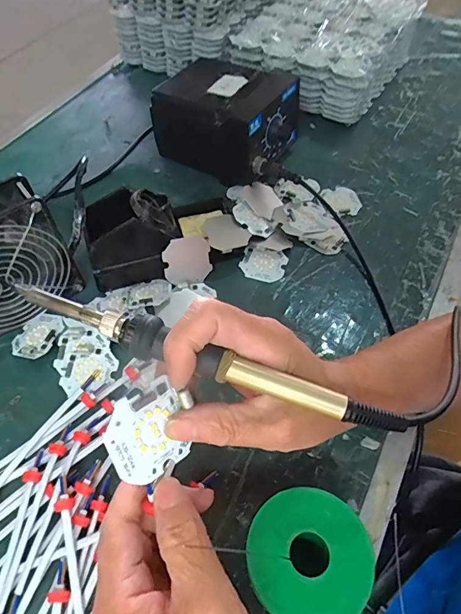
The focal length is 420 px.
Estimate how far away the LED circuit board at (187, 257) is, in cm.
41.1
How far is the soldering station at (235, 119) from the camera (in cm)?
50.1
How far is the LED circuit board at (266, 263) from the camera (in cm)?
43.3
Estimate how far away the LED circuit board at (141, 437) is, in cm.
20.5
